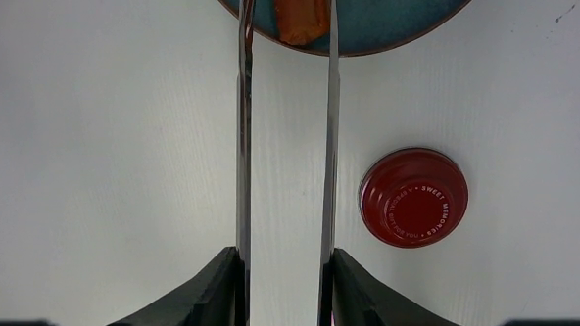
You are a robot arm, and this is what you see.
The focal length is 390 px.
| remaining stroke from fingertips to the blue-grey plate near (381, 35) | 6.3 inches. |
| left/right shift for the blue-grey plate near (381, 35) | Right 2.5 inches. |
